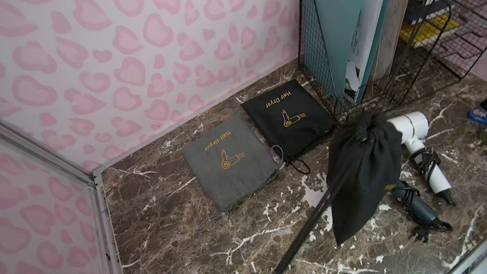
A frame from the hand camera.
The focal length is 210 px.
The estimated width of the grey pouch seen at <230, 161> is 20 cm.
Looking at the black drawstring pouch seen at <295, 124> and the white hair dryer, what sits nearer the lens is the white hair dryer.
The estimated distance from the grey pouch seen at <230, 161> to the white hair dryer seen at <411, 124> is 47 cm.
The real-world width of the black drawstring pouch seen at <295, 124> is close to 19 cm.
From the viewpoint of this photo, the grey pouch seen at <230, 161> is 60 cm away.
